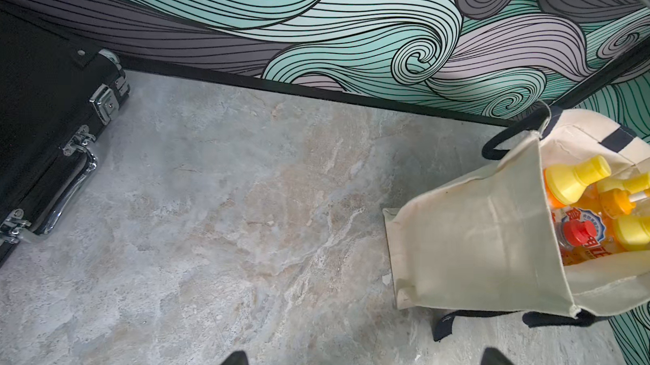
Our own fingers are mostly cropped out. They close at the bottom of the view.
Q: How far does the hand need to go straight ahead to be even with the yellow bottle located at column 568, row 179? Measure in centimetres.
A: 26.5
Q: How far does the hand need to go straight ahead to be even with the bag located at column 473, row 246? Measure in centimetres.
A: 17.8
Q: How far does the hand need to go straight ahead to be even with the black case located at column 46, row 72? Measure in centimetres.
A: 23.9
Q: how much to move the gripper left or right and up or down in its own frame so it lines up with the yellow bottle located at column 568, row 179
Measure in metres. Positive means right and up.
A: 0.265, -0.044
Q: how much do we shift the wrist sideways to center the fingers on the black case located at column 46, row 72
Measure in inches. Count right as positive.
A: -12.6
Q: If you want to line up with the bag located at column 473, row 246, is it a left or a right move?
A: right
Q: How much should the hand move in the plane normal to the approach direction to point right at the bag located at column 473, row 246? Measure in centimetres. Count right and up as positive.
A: 11.7, -8.1
